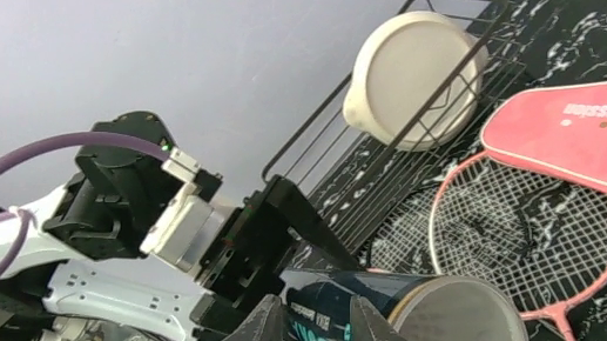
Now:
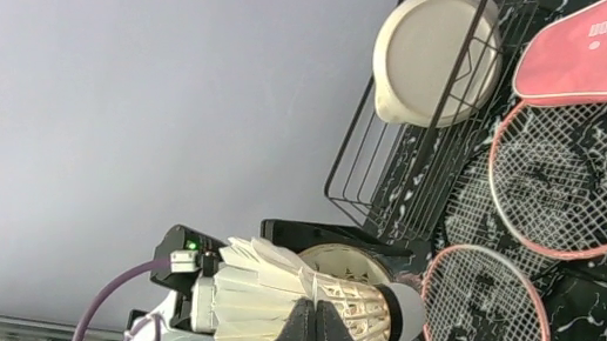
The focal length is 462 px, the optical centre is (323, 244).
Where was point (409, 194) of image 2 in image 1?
[345, 205]
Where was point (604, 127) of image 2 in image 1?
[550, 201]
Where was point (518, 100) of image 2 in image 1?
[479, 150]
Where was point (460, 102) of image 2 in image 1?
[426, 132]
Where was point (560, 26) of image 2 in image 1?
[540, 94]
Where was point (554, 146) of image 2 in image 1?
[500, 204]
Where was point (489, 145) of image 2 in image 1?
[438, 182]
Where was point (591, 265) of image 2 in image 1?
hidden
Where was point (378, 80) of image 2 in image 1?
[355, 80]
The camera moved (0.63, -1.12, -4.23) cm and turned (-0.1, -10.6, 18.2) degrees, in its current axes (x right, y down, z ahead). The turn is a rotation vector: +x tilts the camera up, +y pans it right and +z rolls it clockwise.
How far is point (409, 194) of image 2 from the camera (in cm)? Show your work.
Match in image 1: (345, 205)
Lens distortion: small
With the camera's turn undone = (345, 205) rotated by (0.1, 10.6, -18.2) degrees = (417, 185)
Shift in y = 185 - 194 = -9 px, too small to triangulate
Estimated depth ≈ 81.3 cm
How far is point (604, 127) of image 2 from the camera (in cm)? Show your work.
Match in image 1: (550, 201)
Lens distortion: small
With the camera's turn undone = (550, 201) rotated by (0.1, 10.6, -18.2) degrees = (637, 104)
Shift in x = 637 - 604 = 33 px
Pixels from centre = 637 - 323 = 314 px
Depth = (focal length · move right - pixels from centre · move ahead) / shift = (462 · 0.63 - 314 · (-4.23)) / 33 = (291.06 - (-1328.22)) / 33 = 1619.28 / 33 = 49.1 cm
